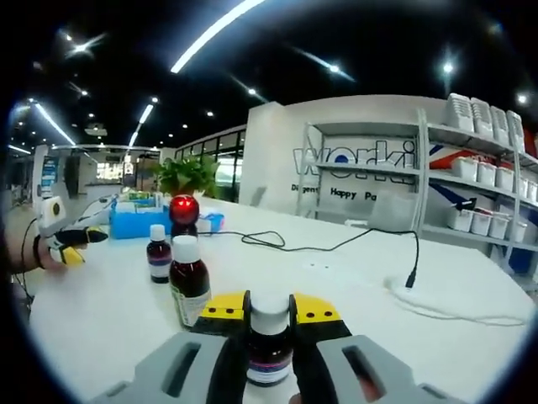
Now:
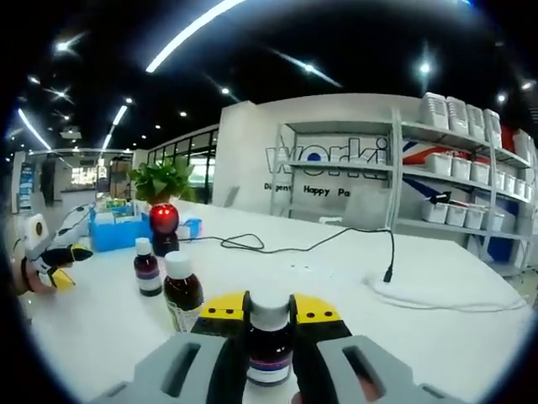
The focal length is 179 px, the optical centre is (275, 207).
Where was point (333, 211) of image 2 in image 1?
[359, 215]
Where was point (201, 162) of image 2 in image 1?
[228, 162]
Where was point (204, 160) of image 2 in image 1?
[232, 160]
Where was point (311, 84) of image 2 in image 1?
[336, 85]
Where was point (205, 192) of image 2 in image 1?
[232, 191]
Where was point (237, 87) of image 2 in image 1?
[264, 87]
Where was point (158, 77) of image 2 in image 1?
[183, 78]
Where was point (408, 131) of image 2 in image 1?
[435, 134]
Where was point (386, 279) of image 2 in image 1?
[408, 285]
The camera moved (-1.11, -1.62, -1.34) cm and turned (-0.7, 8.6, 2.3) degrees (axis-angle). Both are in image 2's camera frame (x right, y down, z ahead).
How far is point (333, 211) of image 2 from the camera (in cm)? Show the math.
In image 1: (359, 215)
Lens distortion: too large to triangulate
Depth by eye ≈ 237.3 cm
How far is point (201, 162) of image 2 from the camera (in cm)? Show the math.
In image 1: (228, 162)
Lens distortion: too large to triangulate
Depth by eye ≈ 424.8 cm
